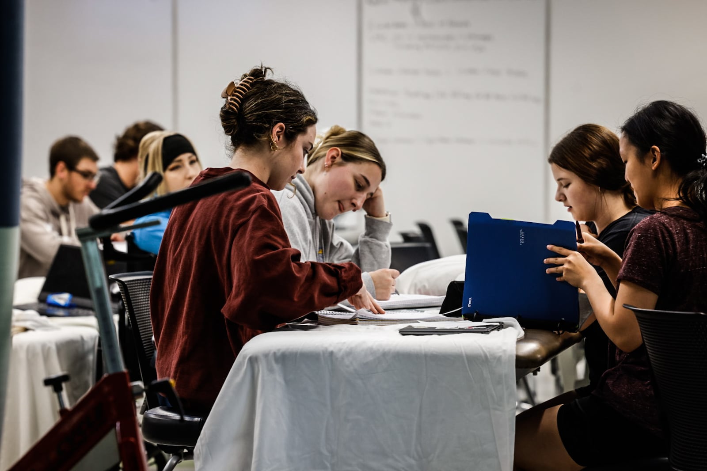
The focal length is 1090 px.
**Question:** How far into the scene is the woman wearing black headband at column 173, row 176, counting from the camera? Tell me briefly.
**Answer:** 436 centimetres.

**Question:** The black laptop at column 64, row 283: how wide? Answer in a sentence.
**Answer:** It's about 30 centimetres across.

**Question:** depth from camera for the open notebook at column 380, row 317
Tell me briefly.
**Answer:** Close to 287 centimetres.

